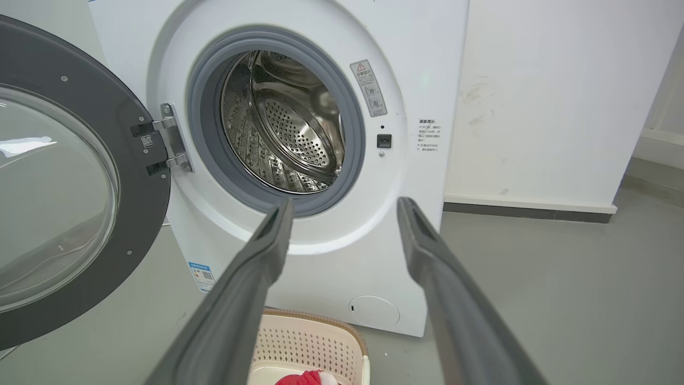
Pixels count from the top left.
| camera range to the point at 370,233 | 19.3 inches. |
| depth at the white wall @ 560,97 | 31.8 inches. |
| the point at 476,167 observed depth | 38.2 inches. |
| sensor-to-point at 482,30 distance | 30.9 inches. |
| deeper object, the point at 129,347 vs the point at 150,229 | The point at 129,347. |
| depth of the point at 622,340 | 22.3 inches. |
